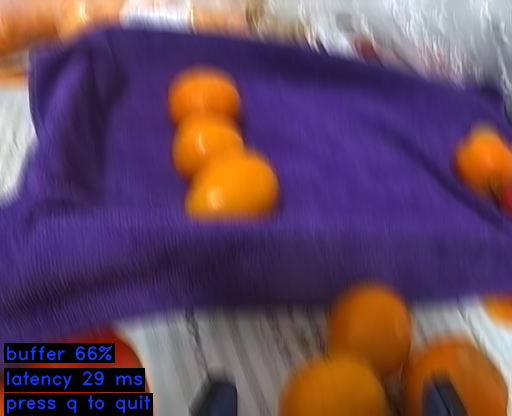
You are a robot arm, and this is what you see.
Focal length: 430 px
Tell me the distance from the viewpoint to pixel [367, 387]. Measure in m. 0.114 metres
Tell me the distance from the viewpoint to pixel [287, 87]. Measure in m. 0.318 metres
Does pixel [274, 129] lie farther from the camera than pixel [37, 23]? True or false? False
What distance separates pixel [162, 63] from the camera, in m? 0.284 metres
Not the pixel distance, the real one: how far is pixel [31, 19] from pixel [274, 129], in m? 0.237 metres
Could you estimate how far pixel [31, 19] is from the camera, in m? 0.304 metres
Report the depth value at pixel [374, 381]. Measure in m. 0.117 metres
